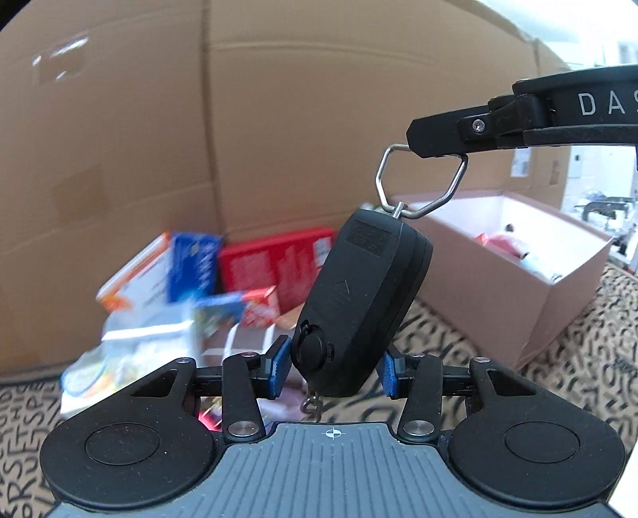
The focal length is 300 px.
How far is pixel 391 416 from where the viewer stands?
243 mm

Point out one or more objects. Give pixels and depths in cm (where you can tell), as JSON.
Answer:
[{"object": "red box", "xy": [278, 263], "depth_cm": 33.4}, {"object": "black hand-held scale", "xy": [363, 303]}, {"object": "pink open box", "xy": [514, 303], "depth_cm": 25.0}, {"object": "patterned cloth", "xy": [577, 358], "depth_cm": 26.5}, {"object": "white-orange-blue box", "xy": [159, 270], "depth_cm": 29.4}]

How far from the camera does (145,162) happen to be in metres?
0.258

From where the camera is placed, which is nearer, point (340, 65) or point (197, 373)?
point (197, 373)

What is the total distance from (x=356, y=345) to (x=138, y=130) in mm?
305

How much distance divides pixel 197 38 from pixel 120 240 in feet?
0.787

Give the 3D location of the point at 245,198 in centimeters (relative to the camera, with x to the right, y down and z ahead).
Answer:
(-9.9, -8.4, 32.9)

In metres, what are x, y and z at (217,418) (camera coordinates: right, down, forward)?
(-0.100, 0.130, 0.225)

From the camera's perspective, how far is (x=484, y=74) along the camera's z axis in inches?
15.15

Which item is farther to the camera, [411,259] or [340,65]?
[340,65]

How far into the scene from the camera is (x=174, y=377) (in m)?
0.084

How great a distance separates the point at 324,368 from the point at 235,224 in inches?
10.60

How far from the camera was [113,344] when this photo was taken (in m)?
0.191

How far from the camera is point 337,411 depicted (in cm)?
25.1

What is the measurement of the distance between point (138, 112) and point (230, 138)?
0.111m

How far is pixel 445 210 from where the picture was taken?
18.52 inches

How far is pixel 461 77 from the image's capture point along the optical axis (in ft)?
1.212

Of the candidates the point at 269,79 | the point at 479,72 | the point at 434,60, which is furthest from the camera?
the point at 479,72
